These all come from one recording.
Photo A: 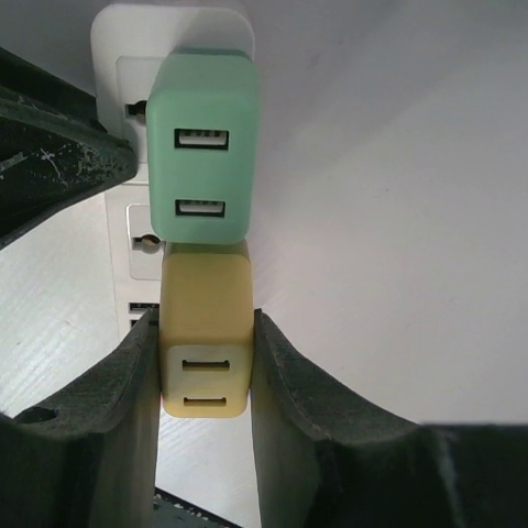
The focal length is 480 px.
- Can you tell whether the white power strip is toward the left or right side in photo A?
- left
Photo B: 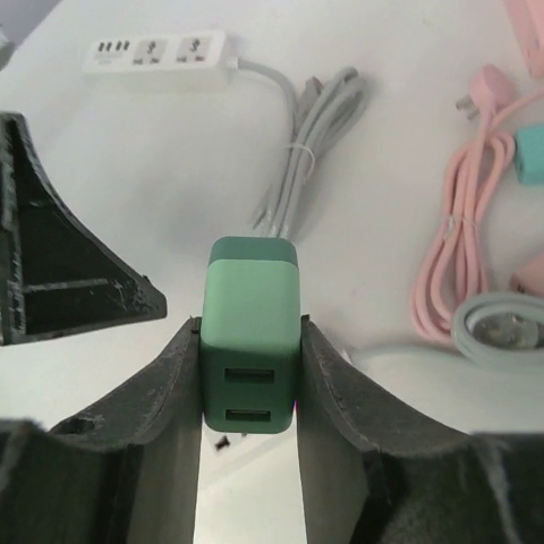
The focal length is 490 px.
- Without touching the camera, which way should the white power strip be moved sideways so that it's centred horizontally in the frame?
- right
